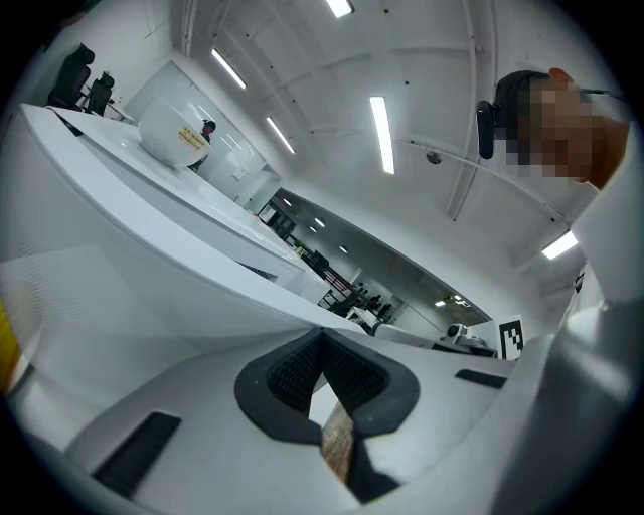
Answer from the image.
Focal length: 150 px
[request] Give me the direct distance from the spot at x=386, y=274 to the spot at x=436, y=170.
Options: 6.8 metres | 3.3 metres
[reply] 3.3 metres
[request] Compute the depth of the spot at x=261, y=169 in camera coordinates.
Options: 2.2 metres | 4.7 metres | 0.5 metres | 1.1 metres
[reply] 4.7 metres
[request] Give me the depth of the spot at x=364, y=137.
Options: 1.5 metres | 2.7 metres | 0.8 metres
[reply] 2.7 metres
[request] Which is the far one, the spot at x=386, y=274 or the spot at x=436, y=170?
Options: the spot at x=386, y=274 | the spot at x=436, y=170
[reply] the spot at x=386, y=274
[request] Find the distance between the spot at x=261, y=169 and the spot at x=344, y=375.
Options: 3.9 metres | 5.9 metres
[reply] 5.9 metres
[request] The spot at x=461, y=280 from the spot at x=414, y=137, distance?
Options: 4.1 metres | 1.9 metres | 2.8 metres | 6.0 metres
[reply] 2.8 metres
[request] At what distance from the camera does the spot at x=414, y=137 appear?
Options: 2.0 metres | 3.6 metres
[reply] 2.0 metres
